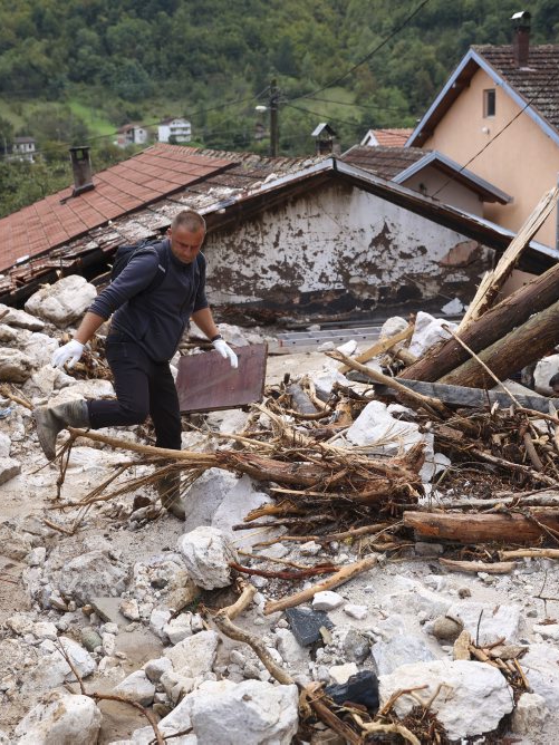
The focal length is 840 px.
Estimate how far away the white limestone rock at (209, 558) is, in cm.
374.2
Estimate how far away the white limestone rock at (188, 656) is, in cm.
333.8
